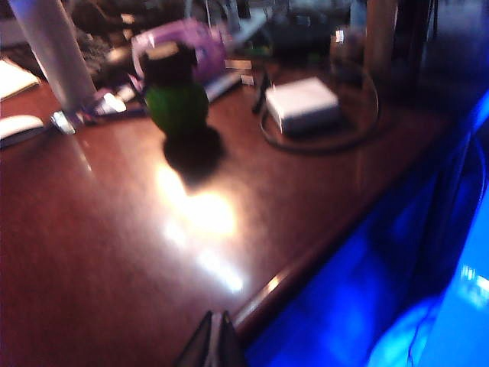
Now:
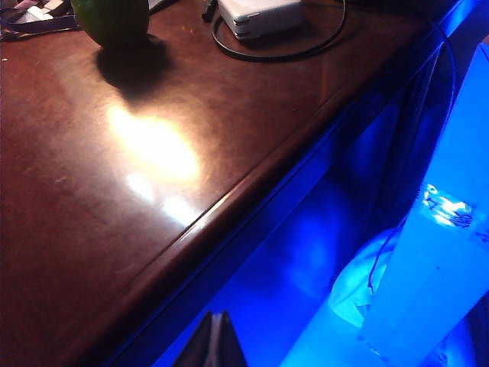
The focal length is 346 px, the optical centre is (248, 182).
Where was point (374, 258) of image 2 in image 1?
[414, 329]
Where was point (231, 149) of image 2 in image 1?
[277, 238]
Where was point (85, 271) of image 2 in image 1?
[156, 347]
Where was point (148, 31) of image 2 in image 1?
[207, 121]
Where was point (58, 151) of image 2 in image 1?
[133, 233]
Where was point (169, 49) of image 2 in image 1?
[224, 138]
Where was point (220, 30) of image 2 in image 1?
[267, 122]
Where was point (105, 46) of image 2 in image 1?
[171, 136]
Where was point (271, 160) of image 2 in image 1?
[313, 251]
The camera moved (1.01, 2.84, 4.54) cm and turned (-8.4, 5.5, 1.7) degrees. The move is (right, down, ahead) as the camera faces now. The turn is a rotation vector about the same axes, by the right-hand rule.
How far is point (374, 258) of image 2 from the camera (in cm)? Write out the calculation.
Same point in image 1: (414, 329)
Lens distortion: small
Without the rotation = (414, 329) rotated by (8.4, -5.5, -1.7) degrees = (371, 264)
Shift in y = 264 − 258 = 6 px, too small to triangulate
Depth by eye ≈ 81.4 cm
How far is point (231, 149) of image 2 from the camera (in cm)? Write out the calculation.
Same point in image 1: (277, 238)
Lens distortion: small
Without the rotation = (277, 238) rotated by (8.4, -5.5, -1.7) degrees = (244, 186)
Shift in y = 186 − 149 = 37 px
Pixels from centre = 186 − 182 = 4 px
Depth = (focal length × move down − pixels from centre × move ahead) / shift = (346 × 2.84 − 4 × 4.54) / 37 = (982.64 − 18.16) / 37 = 964.48 / 37 = 26.1 cm
